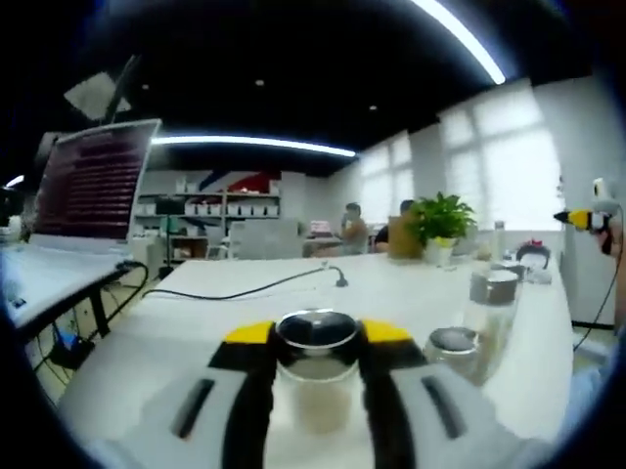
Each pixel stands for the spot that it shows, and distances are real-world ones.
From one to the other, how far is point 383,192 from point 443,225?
309.0cm

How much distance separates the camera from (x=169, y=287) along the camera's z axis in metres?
0.441

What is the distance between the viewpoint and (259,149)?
4.499 metres

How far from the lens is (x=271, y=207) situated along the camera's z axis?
5.205 meters

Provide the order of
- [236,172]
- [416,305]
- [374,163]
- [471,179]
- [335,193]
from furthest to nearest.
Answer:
[335,193] > [236,172] > [374,163] > [471,179] > [416,305]

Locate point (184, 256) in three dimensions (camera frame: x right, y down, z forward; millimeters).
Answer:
(-3332, 621, 4248)

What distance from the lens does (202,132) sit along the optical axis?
9.739 ft

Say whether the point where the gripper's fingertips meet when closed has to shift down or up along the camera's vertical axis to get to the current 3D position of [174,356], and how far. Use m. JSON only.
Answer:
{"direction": "down", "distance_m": 0.111}

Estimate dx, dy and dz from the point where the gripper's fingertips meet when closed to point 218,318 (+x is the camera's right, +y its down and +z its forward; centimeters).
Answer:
(-18.2, 11.0, 19.5)

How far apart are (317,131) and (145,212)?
179.75 inches

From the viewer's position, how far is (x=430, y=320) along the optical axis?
1.004ft

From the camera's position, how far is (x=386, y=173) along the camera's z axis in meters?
3.696

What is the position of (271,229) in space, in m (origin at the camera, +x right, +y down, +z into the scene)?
(-0.363, -0.019, 1.550)

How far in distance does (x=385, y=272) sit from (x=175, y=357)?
0.745 m

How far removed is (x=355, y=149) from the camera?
14.218 feet

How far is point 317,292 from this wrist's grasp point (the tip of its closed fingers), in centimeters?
41.1

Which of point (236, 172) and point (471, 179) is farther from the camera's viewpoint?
point (236, 172)

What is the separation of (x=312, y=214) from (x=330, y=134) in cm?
256.3

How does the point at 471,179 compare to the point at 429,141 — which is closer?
the point at 471,179

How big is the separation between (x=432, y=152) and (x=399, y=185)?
2.980 ft

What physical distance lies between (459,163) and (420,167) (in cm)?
76.2

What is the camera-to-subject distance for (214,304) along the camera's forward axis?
38.3 cm

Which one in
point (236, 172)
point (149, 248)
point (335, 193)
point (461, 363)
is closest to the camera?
point (461, 363)

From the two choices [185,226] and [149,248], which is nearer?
[149,248]

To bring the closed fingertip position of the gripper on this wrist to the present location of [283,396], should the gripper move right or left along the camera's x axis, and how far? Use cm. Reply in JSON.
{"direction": "left", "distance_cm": 3.2}

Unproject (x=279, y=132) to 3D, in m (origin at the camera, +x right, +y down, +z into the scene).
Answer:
(-0.731, -1.855, 3.440)

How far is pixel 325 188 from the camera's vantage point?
597.5cm
